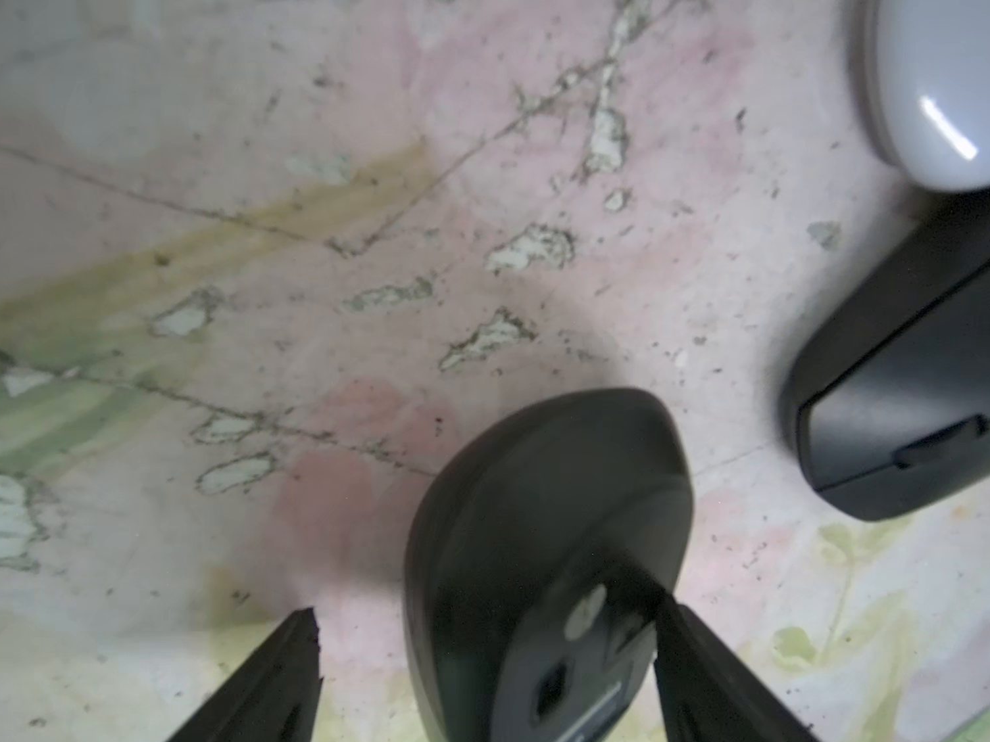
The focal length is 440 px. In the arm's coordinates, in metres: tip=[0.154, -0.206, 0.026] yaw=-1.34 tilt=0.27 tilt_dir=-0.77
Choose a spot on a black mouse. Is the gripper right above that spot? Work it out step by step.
Black mouse: at (973, 349)
Going straight down, the gripper lands at: (472, 576)
Gap right in the image: about 0.096 m
Gap up in the image: about 0.056 m
Image right, in the arm's axes = (cos(yaw), sin(yaw)) = (cos(-1.34), sin(-1.34)) = (0.229, -0.973)
Image up, in the arm's axes = (-sin(yaw), cos(yaw)) = (0.973, 0.229)
Move = gap right * image right + gap up * image up = 0.096 * (0.229, -0.973) + 0.056 * (0.973, 0.229) = (0.076, -0.081) m
Target = tip + move = (0.154, -0.206) + (0.076, -0.081) = (0.230, -0.287) m
Distance to move = sqrt(0.076^2 + (-0.081)^2) = 0.111 m
Lined up (within 0.02 m)? 0.111 >= 0.02, so no
